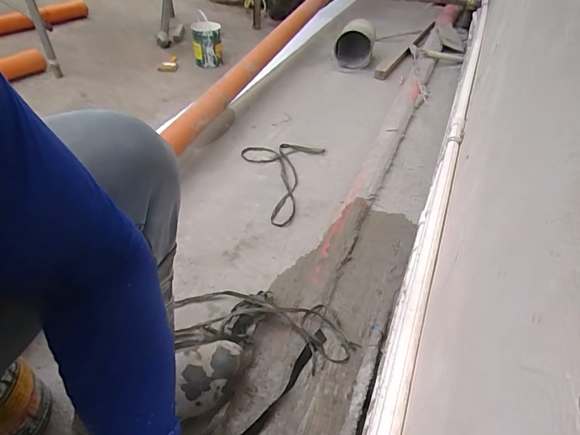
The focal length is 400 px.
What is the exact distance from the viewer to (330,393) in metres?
0.74

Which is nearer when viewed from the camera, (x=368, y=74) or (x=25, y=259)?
(x=25, y=259)

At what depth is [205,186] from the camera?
1.18 m

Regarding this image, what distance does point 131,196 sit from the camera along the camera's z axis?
1.548 ft

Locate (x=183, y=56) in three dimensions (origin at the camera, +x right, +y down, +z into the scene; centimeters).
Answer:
(-58.5, -88.4, 217.7)

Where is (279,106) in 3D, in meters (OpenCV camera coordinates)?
(-0.041, -0.439, 1.567)

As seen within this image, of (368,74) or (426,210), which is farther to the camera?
(368,74)

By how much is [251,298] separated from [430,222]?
409 mm

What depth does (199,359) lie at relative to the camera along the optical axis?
2.337ft

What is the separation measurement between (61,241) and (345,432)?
1.752 feet

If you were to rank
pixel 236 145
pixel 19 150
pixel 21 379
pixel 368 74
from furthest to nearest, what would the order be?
1. pixel 368 74
2. pixel 236 145
3. pixel 21 379
4. pixel 19 150

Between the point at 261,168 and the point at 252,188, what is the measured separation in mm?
99

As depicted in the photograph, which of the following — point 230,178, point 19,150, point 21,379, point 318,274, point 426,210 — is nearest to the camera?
point 19,150

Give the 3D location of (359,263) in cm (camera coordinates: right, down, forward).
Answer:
(16.9, 11.2, 96.8)

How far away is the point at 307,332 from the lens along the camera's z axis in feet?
2.68

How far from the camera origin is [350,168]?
126.2 centimetres

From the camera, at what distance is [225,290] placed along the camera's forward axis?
0.90 m

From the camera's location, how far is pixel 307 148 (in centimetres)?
133.6

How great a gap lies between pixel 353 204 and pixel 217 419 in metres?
0.65

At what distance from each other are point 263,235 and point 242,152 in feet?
1.26

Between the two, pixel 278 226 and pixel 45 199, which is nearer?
pixel 45 199

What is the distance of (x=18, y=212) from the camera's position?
319 mm

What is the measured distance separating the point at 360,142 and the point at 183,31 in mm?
1746
